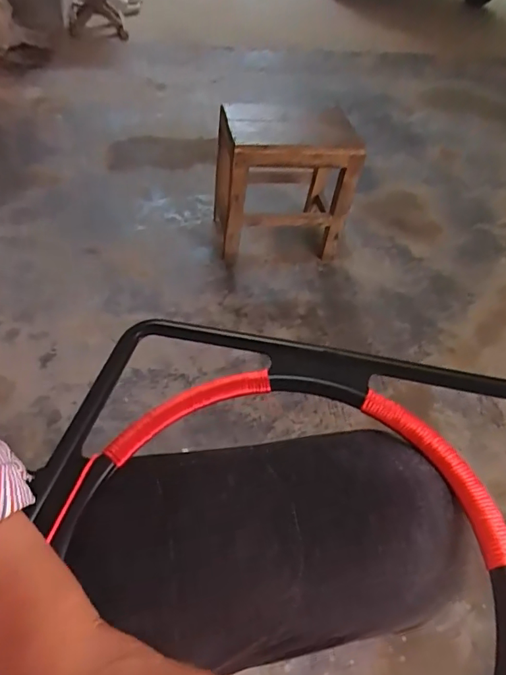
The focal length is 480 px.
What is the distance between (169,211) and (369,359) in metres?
0.979

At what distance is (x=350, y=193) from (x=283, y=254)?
0.224 meters

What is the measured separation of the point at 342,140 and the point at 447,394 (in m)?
0.541

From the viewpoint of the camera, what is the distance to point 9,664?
0.723 feet

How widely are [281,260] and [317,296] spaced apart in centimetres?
18.6

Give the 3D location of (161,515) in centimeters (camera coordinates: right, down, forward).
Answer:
(-5.5, 10.7, 29.2)

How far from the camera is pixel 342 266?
1.173 metres

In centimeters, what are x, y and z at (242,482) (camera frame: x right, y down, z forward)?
(-0.7, 8.8, 29.5)

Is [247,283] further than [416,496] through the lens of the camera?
Yes

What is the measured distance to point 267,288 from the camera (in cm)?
108.9

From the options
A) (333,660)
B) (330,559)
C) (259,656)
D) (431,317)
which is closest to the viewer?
(330,559)

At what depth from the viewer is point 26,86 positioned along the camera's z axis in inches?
74.86

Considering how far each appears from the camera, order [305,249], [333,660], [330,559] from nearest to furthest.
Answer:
[330,559] < [333,660] < [305,249]

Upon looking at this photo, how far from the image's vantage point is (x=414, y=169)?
1.561 meters

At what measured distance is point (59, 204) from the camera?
4.059ft

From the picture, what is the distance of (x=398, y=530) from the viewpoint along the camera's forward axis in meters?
0.274

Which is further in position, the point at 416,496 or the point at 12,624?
the point at 416,496

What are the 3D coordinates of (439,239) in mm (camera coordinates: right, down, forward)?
(504, -265, 1312)

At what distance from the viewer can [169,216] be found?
4.019 feet

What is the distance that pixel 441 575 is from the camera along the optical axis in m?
0.278

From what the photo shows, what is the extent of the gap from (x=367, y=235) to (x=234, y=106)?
53.4 cm

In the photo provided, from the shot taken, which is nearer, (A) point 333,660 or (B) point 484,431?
(A) point 333,660

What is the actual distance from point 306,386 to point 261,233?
32.78 inches
